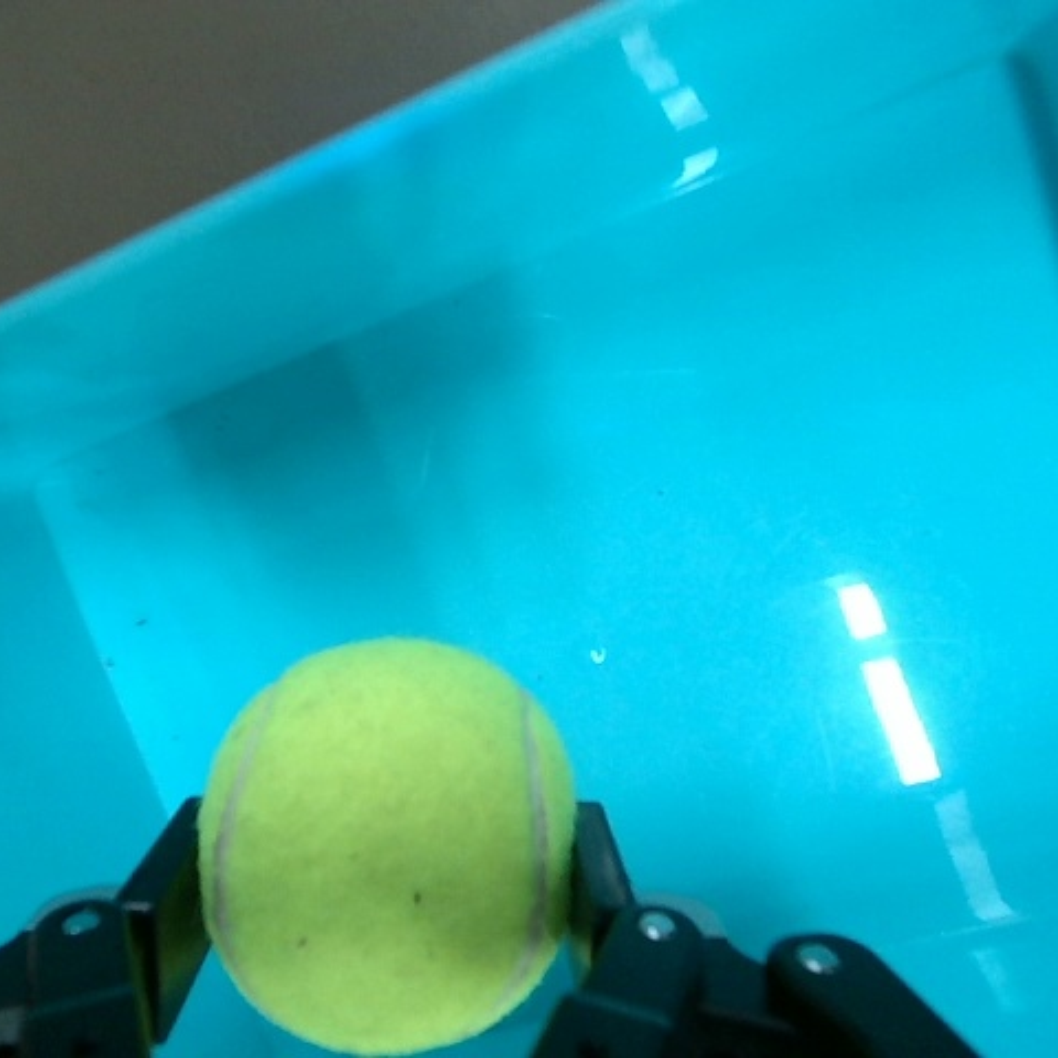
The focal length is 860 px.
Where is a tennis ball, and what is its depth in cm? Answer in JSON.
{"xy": [389, 814], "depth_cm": 12.8}
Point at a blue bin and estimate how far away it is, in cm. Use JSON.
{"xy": [693, 369], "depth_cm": 23.4}
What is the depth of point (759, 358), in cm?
23.1
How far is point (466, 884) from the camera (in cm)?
12.6
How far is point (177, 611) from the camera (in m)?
0.28
